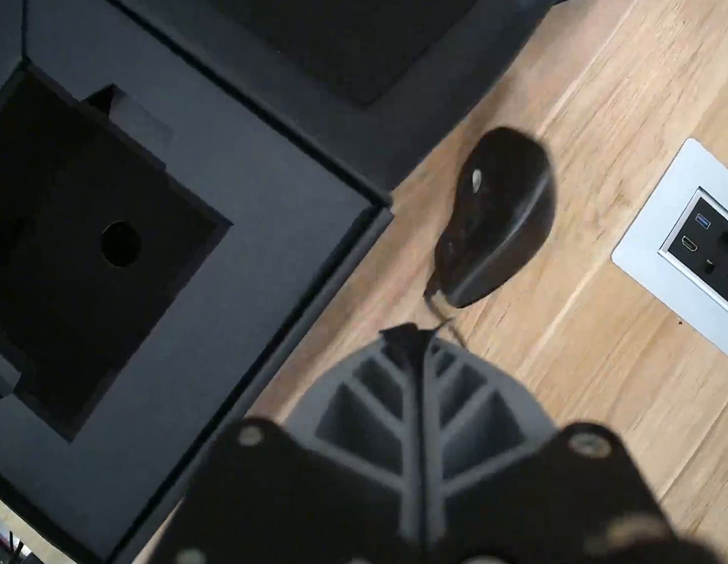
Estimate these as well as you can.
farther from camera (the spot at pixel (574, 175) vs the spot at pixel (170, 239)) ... The spot at pixel (574, 175).
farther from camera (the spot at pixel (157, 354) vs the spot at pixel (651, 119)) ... The spot at pixel (651, 119).
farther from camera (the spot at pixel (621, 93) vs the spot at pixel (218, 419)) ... The spot at pixel (621, 93).
